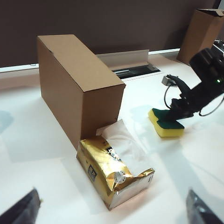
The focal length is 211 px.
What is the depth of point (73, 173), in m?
0.432
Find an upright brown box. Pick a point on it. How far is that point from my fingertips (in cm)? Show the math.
Where the fingertips would meet: pixel (112, 197), depth ≈ 9.5 cm
Upright brown box: pixel (78, 84), depth ≈ 37.8 cm
Forward = object depth - fingertip depth = 37.8 - 9.5 = 28.3 cm
Right of the fingertips ≈ -8.8 cm
Down from the fingertips ≈ -8.9 cm
Straight-line distance = √(forward² + right² + down²) = √(28.3² + (-8.8)² + (-8.9)²) = 30.9 cm
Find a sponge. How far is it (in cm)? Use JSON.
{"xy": [168, 126], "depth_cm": 57.7}
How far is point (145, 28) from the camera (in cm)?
88.0
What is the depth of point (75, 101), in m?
0.405
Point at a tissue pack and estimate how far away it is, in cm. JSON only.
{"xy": [112, 170], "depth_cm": 38.6}
